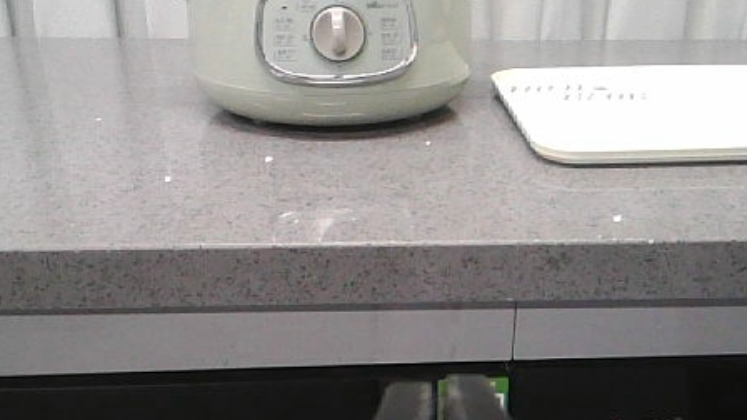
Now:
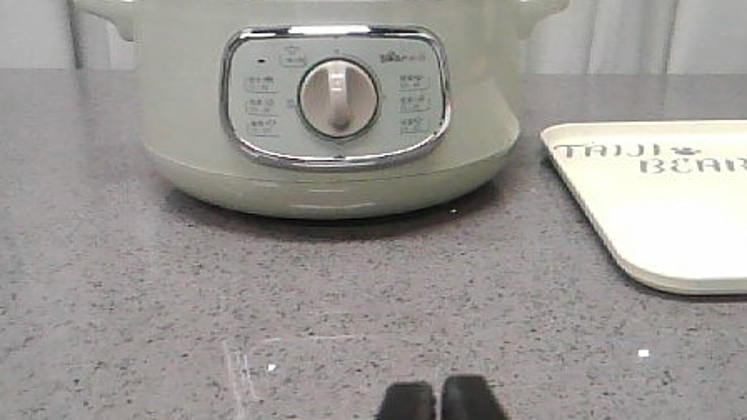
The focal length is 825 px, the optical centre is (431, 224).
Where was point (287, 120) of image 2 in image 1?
[302, 49]
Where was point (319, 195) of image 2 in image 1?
[325, 105]
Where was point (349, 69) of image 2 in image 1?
[345, 13]
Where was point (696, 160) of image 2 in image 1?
[609, 93]
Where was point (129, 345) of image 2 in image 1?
[203, 189]
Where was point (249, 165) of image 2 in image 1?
[275, 83]
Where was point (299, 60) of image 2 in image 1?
[310, 7]
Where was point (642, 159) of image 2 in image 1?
[567, 93]
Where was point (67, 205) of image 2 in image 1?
[140, 121]
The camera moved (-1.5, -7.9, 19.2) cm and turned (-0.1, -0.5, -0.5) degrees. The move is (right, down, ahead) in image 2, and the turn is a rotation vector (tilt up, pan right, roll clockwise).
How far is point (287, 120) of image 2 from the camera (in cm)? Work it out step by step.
In image 1: (302, 49)
Lens distortion: small
Corrected for the turn = (302, 49) rotated by (0.1, 0.5, 0.5) degrees = (311, 47)
Shift in y = 47 - 120 = -73 px
Pixels from centre = 47 - 224 = -177 px
Depth = (focal length * move down - pixels from centre * move ahead) / shift = (825 * (-7.9) - (-177) * 19.2) / (-73) = (-6517.5 - (-3398.4)) / (-73) = -3119.1 / (-73) = 42.7 cm
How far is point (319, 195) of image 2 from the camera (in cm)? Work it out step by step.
In image 1: (325, 105)
Lens distortion: small
Corrected for the turn = (325, 105) rotated by (0.1, 0.5, 0.5) degrees = (333, 103)
Shift in y = 103 - 195 = -92 px
Pixels from centre = 103 - 224 = -121 px
Depth = (focal length * move down - pixels from centre * move ahead) / shift = (825 * (-7.9) - (-121) * 19.2) / (-92) = (-6517.5 - (-2323.2)) / (-92) = -4194.3 / (-92) = 45.6 cm
